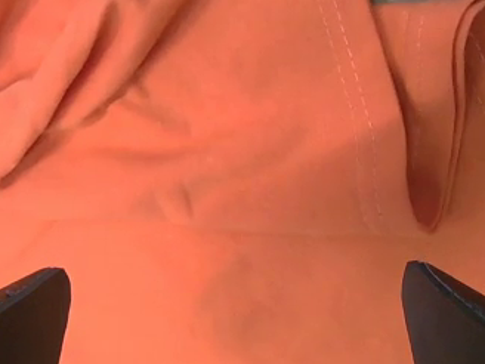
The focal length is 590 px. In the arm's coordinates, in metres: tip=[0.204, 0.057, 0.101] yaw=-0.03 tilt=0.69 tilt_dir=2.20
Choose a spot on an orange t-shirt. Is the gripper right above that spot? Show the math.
Orange t-shirt: pixel (192, 110)
Spot straight below the gripper: (328, 196)
Offset right in the picture ~ -0.057 m
Offset up in the picture ~ 0.025 m
Picture right, in the arm's axes = (cos(yaw), sin(yaw)) = (cos(-0.03), sin(-0.03)) = (1.000, -0.030)
Picture up, in the arm's axes = (-sin(yaw), cos(yaw)) = (0.030, 1.000)
Move = offset right * picture right + offset up * picture up = -0.057 * (1.000, -0.030) + 0.025 * (0.030, 1.000) = (-0.056, 0.027) m
Target = tip + move = (0.204, 0.057) + (-0.056, 0.027) = (0.148, 0.084) m
Length of the move = sqrt((-0.056)**2 + 0.027**2) = 0.062 m
Lined up (within 0.02 m)? 0.062 >= 0.02, so no
